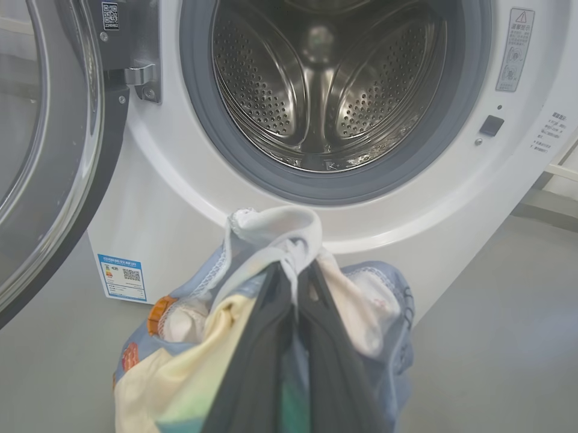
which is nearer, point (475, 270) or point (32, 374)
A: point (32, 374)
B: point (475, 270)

A: point (32, 374)

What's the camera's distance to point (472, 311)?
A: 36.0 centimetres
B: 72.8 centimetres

B: 72.8 centimetres

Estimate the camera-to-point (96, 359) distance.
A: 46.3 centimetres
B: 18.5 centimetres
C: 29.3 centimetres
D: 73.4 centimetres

A: 46.3 centimetres

